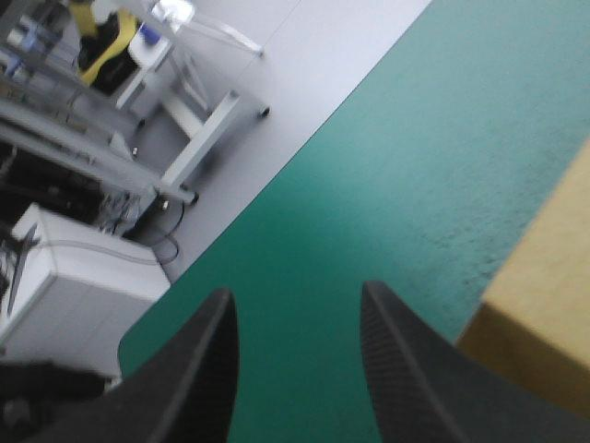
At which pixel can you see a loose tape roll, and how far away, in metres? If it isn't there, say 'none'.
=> none
How far is the point at x=135, y=263 to the point at x=114, y=378 in metres?
=> Around 0.47 m, point to point.
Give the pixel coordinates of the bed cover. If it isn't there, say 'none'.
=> none
Locate the teal-green cover and estimate the distance from the camera (metres). If it isn't there, say 'none'.
=> x=414, y=185, 0.56 m
